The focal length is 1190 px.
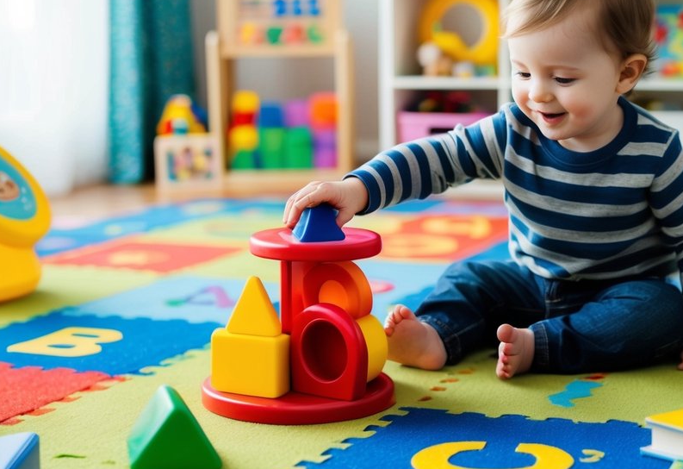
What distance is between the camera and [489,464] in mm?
1057

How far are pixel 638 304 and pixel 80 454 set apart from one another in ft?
2.11

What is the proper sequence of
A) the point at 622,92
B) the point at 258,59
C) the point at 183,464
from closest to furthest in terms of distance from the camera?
the point at 183,464, the point at 622,92, the point at 258,59

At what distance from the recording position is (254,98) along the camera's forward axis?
3223 mm

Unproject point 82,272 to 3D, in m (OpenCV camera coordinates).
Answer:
(-0.43, 0.06, 2.02)

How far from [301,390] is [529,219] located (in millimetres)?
394

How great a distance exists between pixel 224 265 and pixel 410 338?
2.49 feet

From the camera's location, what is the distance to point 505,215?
2566 mm

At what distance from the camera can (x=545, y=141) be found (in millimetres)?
1412

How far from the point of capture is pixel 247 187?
3.08 metres

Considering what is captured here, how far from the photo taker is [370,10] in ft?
11.5

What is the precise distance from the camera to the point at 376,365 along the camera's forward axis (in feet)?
4.03

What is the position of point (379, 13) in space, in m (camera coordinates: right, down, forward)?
(0.11, -0.65, 3.47)

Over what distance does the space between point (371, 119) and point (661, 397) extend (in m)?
2.39

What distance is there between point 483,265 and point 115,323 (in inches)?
20.5

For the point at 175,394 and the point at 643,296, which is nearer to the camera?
the point at 175,394

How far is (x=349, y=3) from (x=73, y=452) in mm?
2559

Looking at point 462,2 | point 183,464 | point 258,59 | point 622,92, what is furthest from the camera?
point 258,59

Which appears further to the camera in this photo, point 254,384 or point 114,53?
point 114,53

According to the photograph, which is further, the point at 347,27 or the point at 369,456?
the point at 347,27

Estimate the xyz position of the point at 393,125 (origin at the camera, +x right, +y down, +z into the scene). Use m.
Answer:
(0.13, -0.28, 3.00)

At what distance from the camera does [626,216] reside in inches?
54.8

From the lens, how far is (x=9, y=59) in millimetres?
2978
